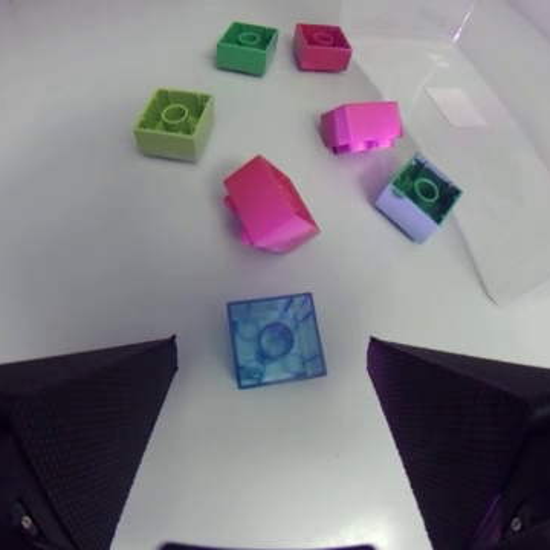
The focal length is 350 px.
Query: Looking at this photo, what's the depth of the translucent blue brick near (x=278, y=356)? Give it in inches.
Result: Approximately 4.5 inches.
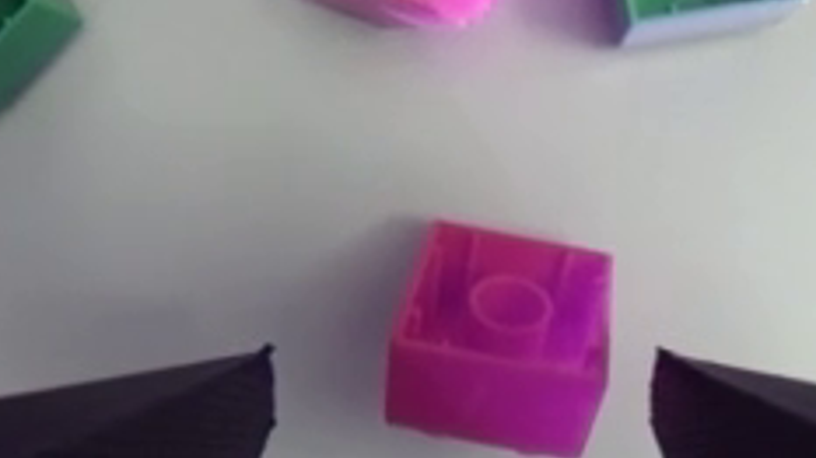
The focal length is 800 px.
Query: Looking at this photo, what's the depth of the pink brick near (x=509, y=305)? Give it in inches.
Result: Approximately 4.7 inches.
